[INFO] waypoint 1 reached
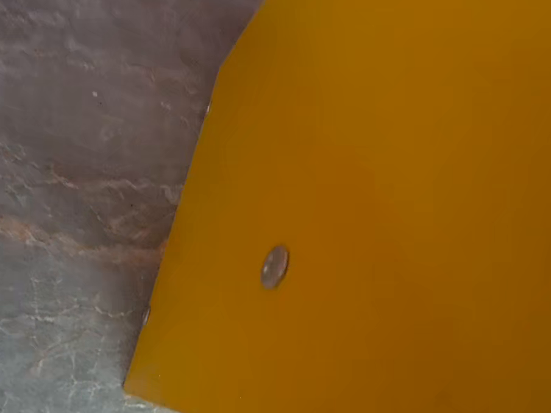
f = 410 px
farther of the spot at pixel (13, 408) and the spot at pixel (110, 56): the spot at pixel (110, 56)
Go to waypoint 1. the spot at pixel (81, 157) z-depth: 22.2 cm
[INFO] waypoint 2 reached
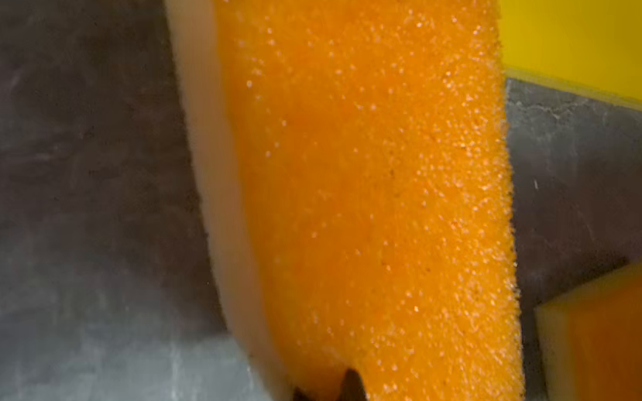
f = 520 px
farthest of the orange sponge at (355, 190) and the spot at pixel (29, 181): the spot at pixel (29, 181)
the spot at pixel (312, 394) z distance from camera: 9.1 cm
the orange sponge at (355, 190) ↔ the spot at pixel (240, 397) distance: 9.4 cm
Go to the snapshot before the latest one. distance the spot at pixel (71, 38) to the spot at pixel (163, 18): 6.2 cm
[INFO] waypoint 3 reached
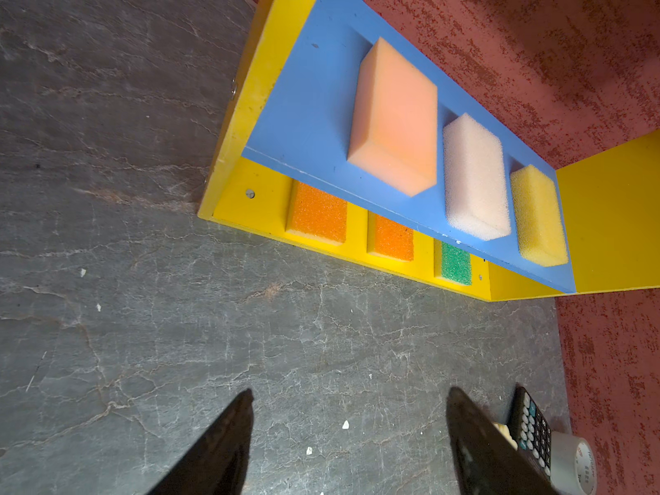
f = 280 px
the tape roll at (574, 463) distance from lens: 47.0 cm
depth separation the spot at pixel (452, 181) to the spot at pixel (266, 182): 5.7 cm
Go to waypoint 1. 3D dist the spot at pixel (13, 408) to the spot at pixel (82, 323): 4.4 cm
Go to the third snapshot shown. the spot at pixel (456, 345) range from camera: 44.6 cm
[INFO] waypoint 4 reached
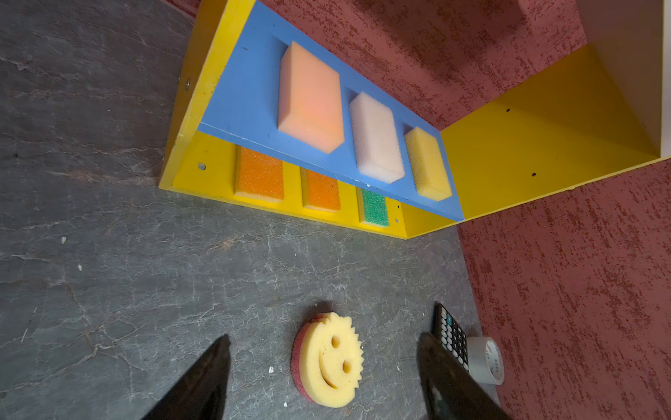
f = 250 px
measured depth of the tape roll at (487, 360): 59.7 cm
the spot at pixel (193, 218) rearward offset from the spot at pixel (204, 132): 9.9 cm
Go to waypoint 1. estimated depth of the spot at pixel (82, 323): 19.9 cm
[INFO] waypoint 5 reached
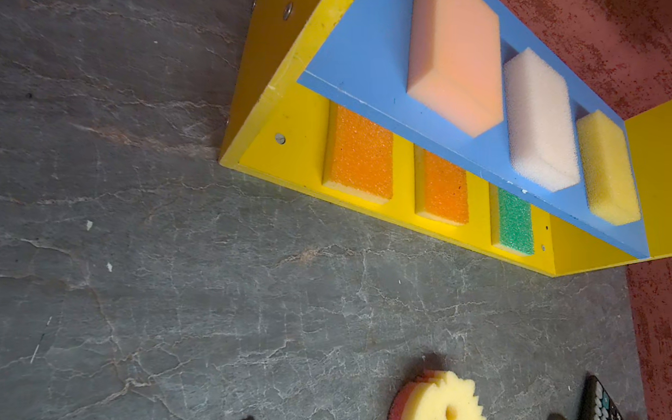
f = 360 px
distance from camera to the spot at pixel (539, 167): 29.1 cm
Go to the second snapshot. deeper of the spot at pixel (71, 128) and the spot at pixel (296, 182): the spot at pixel (71, 128)
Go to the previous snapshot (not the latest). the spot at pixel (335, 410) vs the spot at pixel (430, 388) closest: the spot at pixel (430, 388)
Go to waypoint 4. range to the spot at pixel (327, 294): 42.0 cm
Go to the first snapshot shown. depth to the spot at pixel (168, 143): 25.1 cm
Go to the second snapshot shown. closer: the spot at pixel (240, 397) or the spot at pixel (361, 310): the spot at pixel (361, 310)
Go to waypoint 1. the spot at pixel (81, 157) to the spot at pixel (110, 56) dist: 6.5 cm
